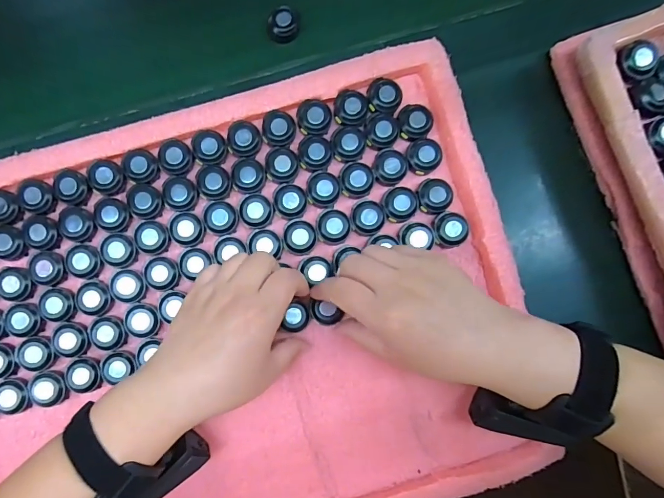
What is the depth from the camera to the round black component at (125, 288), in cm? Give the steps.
Edges: (110, 287), (146, 287)
Actual span parallel to the image plane ~ 3.1 cm
Span in the image = 146 - 110 = 36 px
Focal length ~ 380 px
Distance from the camera = focal length * actual span / span in the image = 380 * 3.1 / 36 = 32.7 cm
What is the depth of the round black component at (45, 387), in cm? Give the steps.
Edges: (28, 389), (66, 389)
Actual span parallel to the image plane ~ 3.2 cm
Span in the image = 66 - 28 = 38 px
Distance from the camera = focal length * actual span / span in the image = 380 * 3.2 / 38 = 32.0 cm
